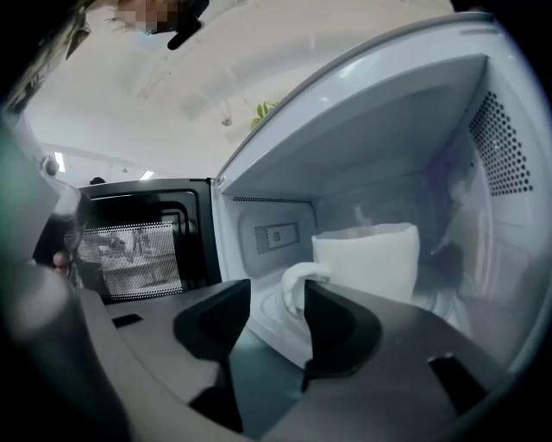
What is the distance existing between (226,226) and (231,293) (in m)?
0.138

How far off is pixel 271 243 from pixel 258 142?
0.702 ft

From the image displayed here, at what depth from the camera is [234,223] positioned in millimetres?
206

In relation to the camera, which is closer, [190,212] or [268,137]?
[268,137]

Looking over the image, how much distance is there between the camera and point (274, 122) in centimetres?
9.4

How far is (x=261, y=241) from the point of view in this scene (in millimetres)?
266

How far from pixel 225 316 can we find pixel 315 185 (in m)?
0.242

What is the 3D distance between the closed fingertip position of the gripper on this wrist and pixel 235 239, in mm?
115

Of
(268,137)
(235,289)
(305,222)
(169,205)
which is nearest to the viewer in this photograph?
(235,289)

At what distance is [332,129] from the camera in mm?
79

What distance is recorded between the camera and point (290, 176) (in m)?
0.176

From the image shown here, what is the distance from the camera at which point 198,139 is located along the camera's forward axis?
8.405 ft

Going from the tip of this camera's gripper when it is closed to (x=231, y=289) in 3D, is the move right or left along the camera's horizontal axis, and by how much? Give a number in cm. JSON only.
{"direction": "left", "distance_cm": 2.1}

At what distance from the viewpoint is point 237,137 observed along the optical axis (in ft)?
10.635

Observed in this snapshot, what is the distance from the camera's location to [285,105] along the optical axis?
8.2cm

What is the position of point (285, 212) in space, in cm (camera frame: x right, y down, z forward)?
(2.2, -1.2, 31.1)

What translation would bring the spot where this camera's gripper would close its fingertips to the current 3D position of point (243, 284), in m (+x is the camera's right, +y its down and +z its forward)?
(-0.017, -0.005, -0.021)

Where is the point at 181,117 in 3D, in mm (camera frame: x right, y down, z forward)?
(-2040, -2150, 2000)

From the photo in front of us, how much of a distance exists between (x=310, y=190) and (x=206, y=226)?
0.216 metres

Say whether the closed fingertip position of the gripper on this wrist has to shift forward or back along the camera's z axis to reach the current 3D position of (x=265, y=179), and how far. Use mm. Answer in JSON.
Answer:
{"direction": "forward", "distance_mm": 65}

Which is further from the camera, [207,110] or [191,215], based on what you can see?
[207,110]

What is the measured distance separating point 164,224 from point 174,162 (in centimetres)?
310.4

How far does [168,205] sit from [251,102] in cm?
319.4

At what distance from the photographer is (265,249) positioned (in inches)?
10.60

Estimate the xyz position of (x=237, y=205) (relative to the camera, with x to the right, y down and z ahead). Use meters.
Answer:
(-0.065, -0.020, 0.212)

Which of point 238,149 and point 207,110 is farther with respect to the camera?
point 207,110

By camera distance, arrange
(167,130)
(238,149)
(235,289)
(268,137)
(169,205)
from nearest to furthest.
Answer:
(235,289), (268,137), (238,149), (169,205), (167,130)
